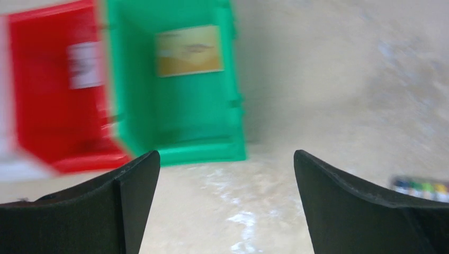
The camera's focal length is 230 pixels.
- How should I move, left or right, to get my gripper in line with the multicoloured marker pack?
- right
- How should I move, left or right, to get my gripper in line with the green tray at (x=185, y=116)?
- left
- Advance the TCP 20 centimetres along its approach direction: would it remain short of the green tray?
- no
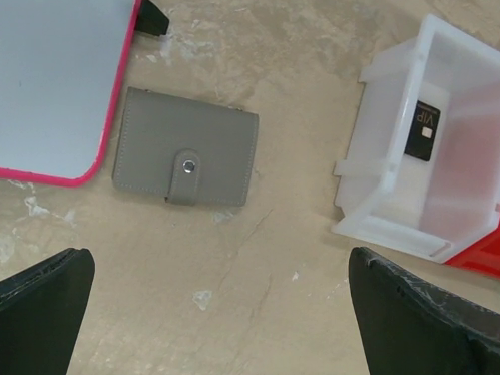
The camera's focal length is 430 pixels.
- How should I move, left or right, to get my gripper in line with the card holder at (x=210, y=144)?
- left
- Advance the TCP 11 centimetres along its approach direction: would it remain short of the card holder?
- yes
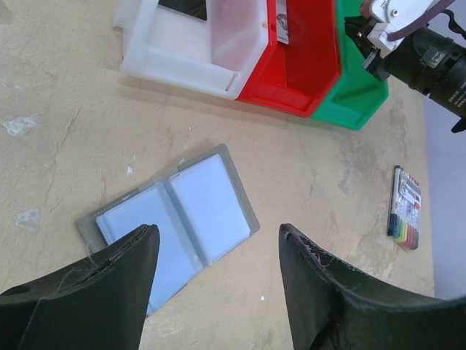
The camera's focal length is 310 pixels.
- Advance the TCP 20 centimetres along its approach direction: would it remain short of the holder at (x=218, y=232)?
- no
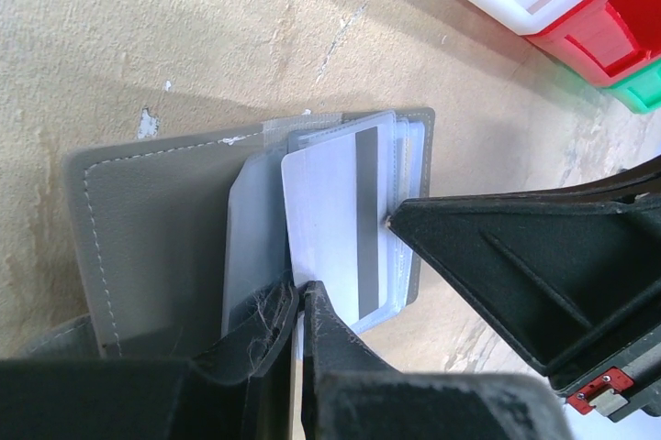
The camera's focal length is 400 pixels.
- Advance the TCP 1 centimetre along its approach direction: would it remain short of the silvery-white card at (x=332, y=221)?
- yes
